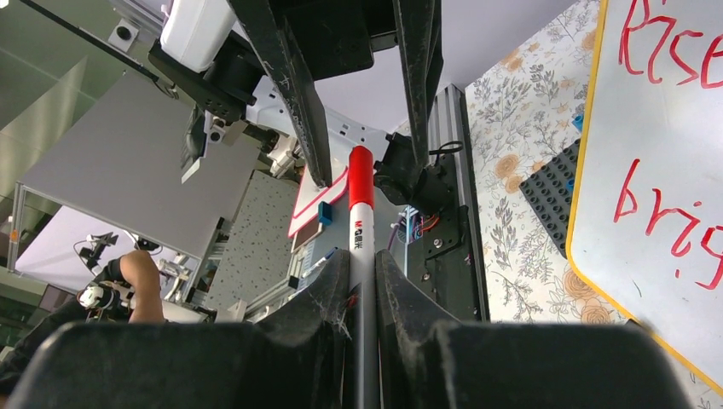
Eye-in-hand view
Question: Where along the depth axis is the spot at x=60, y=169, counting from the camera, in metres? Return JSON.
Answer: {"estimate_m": 2.015}

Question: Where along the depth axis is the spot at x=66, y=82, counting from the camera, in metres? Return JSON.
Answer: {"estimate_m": 2.948}

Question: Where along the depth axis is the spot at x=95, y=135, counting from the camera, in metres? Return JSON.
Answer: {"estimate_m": 2.180}

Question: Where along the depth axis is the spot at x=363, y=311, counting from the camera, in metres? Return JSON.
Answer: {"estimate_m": 0.112}

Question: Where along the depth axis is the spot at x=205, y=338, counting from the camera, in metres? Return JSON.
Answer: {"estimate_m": 0.033}

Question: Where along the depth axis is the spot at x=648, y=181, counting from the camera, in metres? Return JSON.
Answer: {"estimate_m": 0.259}

